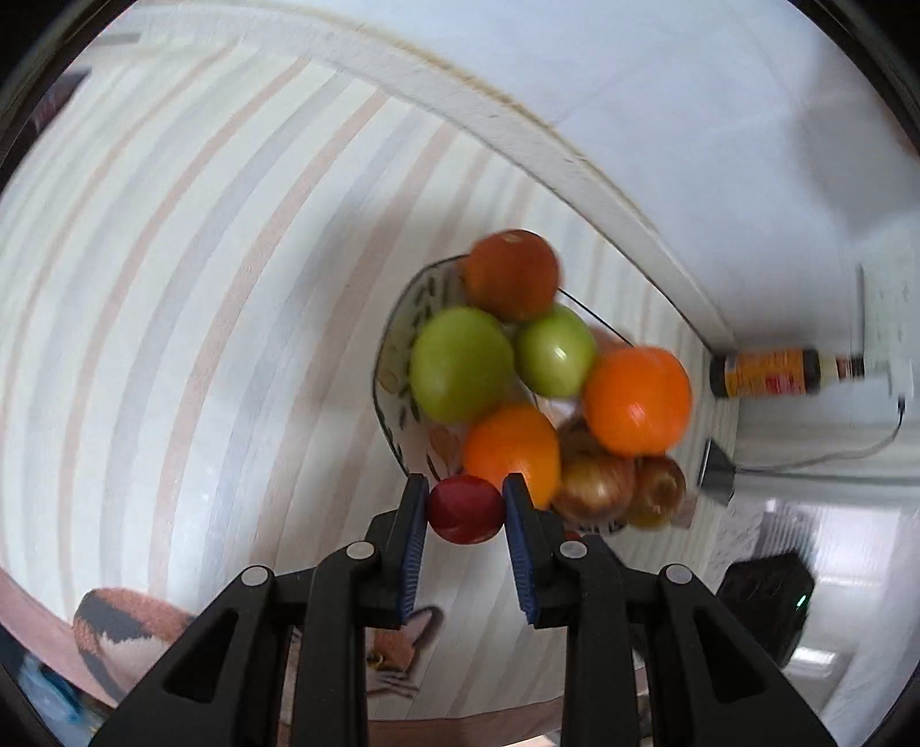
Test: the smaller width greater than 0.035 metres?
yep
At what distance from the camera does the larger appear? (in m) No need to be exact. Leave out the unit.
0.16
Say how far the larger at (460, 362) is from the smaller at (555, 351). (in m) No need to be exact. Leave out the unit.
0.06
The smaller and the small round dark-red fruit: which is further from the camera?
smaller
